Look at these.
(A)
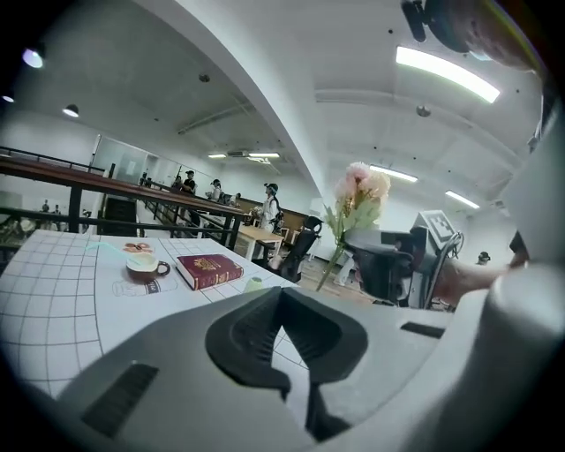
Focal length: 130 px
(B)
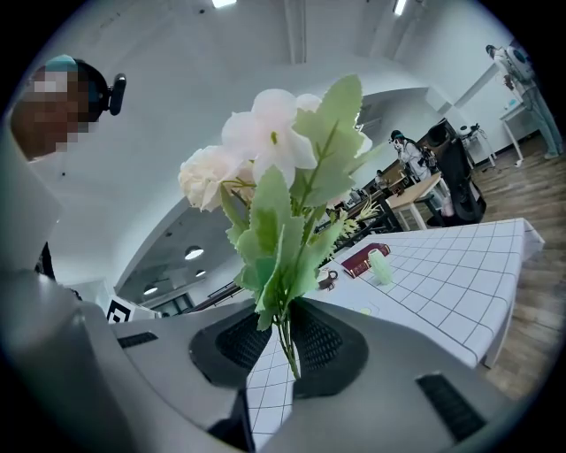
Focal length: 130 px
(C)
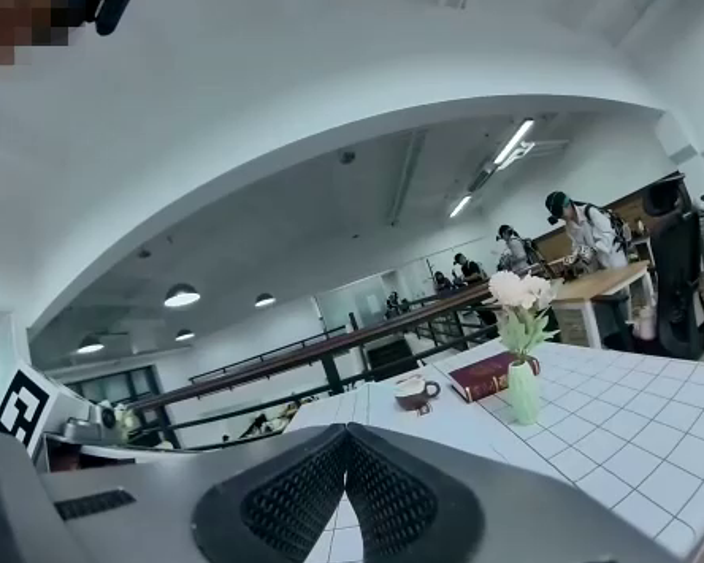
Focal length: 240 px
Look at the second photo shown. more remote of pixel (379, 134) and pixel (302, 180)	pixel (379, 134)
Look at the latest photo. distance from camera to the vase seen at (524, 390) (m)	0.36
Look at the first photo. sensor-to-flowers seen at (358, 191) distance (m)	0.22
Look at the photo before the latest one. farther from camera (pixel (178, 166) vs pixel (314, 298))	pixel (178, 166)
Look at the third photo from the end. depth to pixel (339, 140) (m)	2.96
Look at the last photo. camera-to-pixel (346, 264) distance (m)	4.83
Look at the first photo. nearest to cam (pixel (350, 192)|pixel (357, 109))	pixel (350, 192)
